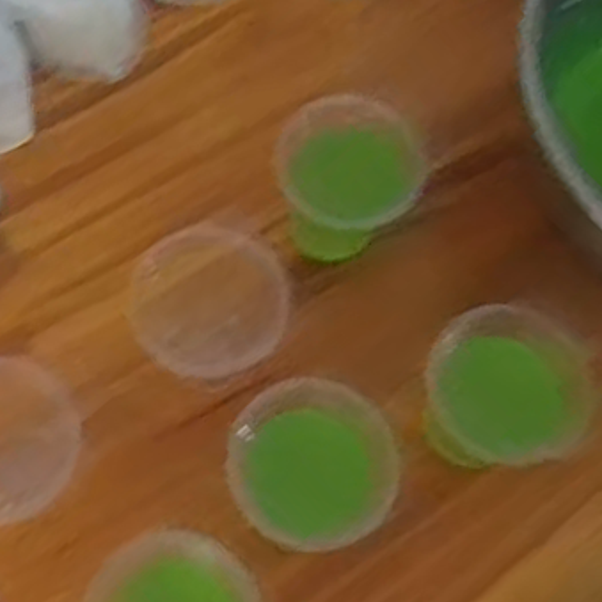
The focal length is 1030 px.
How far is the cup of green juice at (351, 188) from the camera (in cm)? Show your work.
Edge pixels: (346, 94), (346, 259)
Actual size ≈ 10.3 cm
Size in pixels = 259 − 94 = 165 px
Depth = focal length × actual size ÷ size in pixels = 1030 × 10.3 ÷ 165 = 64.3 cm
